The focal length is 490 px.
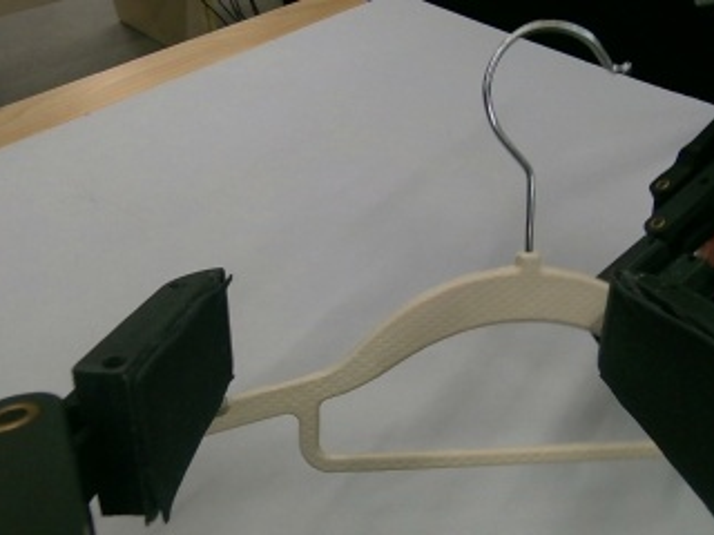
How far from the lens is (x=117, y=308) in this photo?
26.2cm

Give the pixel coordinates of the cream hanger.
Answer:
[471,306]

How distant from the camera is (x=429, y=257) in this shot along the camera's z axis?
298mm

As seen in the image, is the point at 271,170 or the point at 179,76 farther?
the point at 179,76

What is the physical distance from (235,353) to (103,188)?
0.17 m

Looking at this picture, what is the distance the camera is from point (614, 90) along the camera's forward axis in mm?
446

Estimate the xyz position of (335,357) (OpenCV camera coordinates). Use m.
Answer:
(-0.011, 0.046, 0.248)

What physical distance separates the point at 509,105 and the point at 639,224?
0.519 ft

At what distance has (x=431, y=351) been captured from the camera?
0.827 feet

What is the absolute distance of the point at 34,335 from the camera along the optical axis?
0.25 metres

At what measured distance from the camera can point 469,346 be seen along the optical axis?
0.26m

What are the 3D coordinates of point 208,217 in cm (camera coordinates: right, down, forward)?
(-9.5, -3.2, 31.2)

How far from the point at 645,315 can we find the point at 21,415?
0.10m

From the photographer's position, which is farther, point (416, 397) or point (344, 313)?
point (344, 313)

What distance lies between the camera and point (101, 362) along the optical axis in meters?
0.07

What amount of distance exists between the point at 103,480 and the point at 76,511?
0.068 ft

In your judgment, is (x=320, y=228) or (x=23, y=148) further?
(x=23, y=148)

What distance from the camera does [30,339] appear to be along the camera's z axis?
247mm
